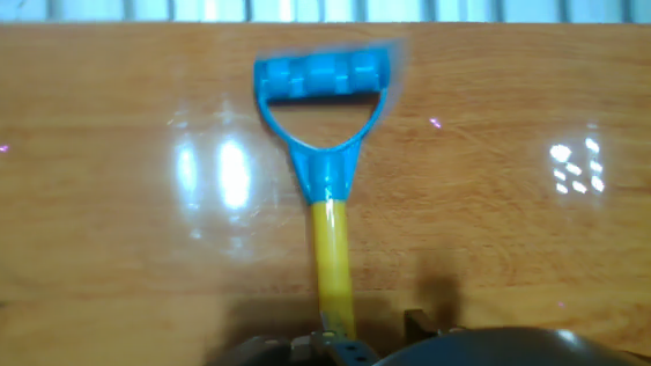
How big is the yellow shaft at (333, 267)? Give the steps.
True span ≈ 6.7 cm
Edge pixels: (328, 200), (337, 316)
Span in pixels = √((337 - 328)² + (316 - 200)²) = 116 px
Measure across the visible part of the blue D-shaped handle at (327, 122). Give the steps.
True span ≈ 8.6 cm
Edge pixels: (320, 53), (336, 199)
Span in pixels = √((336 - 320)² + (199 - 53)²) = 147 px
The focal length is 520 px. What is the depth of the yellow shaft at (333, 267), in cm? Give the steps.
Depth = focal length × true span / span in pixels = 520 × 6.7 / 116 = 30.0 cm
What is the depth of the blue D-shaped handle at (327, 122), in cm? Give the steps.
Depth = focal length × true span / span in pixels = 520 × 8.6 / 147 = 30.4 cm
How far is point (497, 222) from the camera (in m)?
0.325
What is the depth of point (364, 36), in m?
0.324
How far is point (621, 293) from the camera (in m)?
0.329
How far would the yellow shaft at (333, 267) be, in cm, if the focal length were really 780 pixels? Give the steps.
Depth = focal length × true span / span in pixels = 780 × 6.7 / 116 = 45.1 cm
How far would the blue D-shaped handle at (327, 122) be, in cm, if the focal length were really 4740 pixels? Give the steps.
Depth = focal length × true span / span in pixels = 4740 × 8.6 / 147 = 277.3 cm
